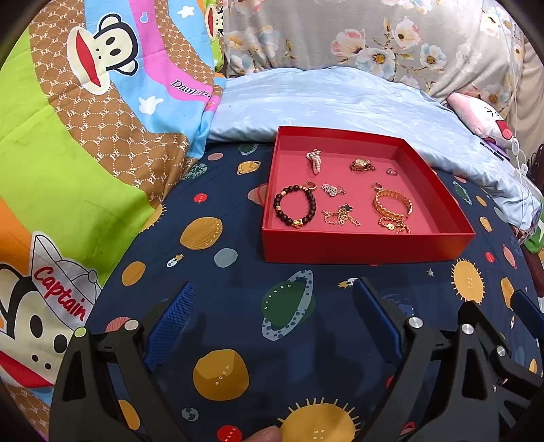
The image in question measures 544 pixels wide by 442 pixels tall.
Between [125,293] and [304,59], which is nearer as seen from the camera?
[125,293]

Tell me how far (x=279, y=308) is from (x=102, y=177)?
0.27 metres

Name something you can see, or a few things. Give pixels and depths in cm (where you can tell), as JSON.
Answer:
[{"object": "shallow red box", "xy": [367, 245], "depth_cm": 17.1}, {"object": "gold bangle", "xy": [393, 204]}, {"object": "silver pendant", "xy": [332, 189], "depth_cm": 27.8}, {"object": "thin gold chain", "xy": [342, 216]}, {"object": "dark bead bracelet", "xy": [295, 210]}, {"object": "pale blue pillow", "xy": [340, 102], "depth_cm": 49.8}]

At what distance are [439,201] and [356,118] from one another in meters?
0.28

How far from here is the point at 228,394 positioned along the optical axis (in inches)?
4.55

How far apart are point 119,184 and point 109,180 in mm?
17

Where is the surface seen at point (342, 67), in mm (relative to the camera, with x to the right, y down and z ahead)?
(361, -790, 823)

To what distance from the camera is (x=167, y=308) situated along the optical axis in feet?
0.27

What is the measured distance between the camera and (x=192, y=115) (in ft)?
1.13

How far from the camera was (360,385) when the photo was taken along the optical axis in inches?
4.57

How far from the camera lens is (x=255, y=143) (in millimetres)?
395

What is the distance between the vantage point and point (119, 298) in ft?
0.56

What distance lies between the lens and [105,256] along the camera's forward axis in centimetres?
18.9

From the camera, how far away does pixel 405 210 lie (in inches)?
9.80

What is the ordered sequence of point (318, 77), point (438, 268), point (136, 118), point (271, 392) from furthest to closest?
1. point (318, 77)
2. point (136, 118)
3. point (438, 268)
4. point (271, 392)

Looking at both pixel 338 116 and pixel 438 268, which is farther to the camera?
pixel 338 116

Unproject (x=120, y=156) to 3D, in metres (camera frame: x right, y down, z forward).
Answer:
(-0.226, -0.096, 0.240)

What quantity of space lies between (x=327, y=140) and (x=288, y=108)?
0.16 m
